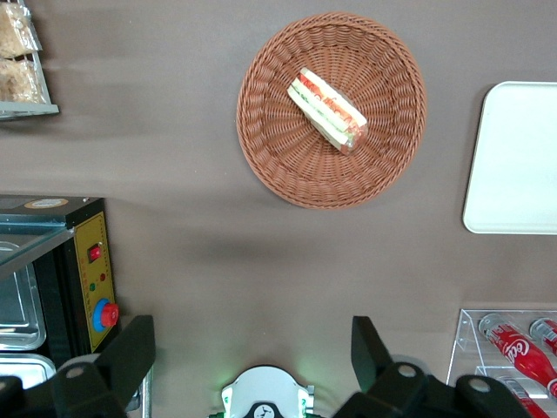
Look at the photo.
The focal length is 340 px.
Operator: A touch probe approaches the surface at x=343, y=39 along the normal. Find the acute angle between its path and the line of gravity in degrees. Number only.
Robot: 63
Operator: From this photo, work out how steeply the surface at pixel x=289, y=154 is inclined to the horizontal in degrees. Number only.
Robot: 1
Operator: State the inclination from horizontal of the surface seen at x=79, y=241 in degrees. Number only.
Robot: 90
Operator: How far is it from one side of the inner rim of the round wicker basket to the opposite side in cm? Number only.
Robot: 27
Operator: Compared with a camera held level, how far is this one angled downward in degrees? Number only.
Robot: 74
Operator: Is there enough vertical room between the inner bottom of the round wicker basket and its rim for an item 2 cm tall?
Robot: Yes
